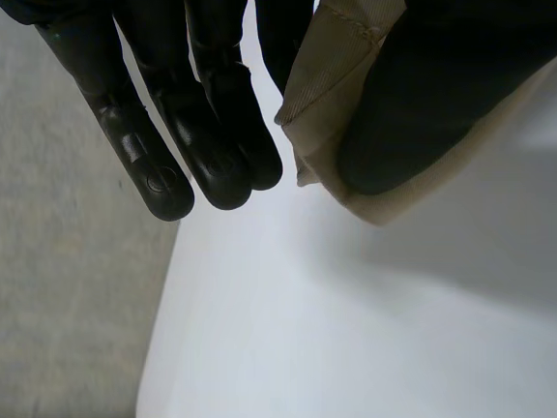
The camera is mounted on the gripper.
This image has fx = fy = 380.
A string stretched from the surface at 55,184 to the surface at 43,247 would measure 3.5 in.
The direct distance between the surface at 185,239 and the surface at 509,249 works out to 18.0 in.
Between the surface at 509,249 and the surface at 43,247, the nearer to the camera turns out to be the surface at 509,249.
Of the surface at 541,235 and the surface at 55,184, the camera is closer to the surface at 541,235.
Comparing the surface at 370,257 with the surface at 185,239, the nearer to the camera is the surface at 370,257.
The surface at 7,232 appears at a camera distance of 19.3 in.
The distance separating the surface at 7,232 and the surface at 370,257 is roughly 19.4 in.
